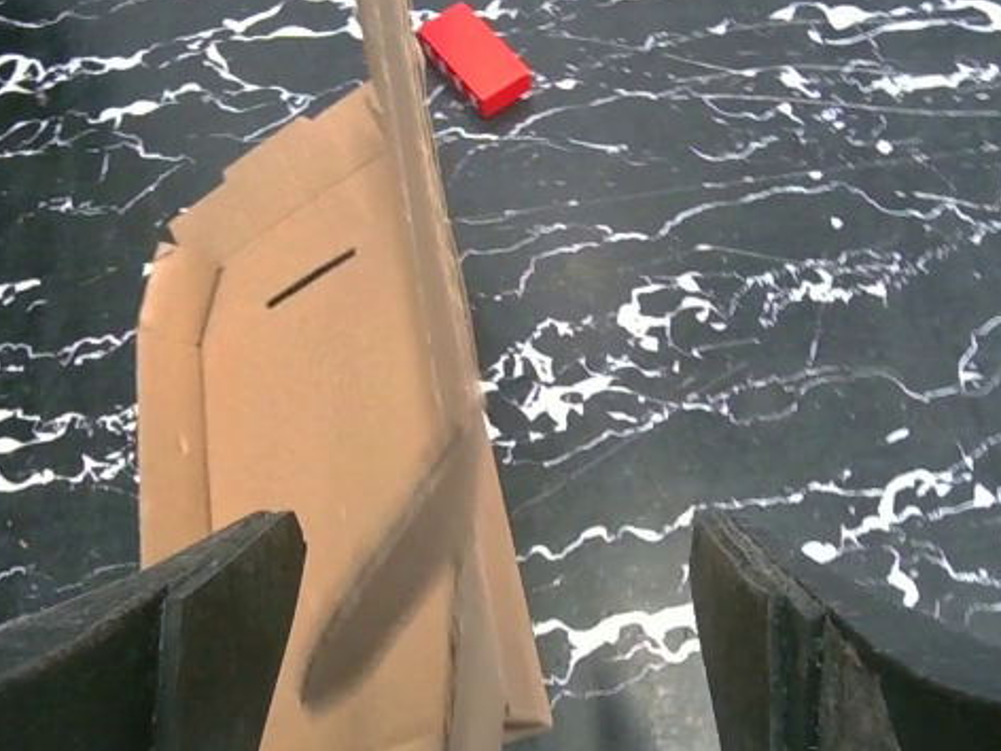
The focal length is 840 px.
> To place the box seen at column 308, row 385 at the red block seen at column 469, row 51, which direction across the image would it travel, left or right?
Right.
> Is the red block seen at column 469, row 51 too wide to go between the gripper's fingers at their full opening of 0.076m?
No.
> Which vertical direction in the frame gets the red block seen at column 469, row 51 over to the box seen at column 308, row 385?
Down.
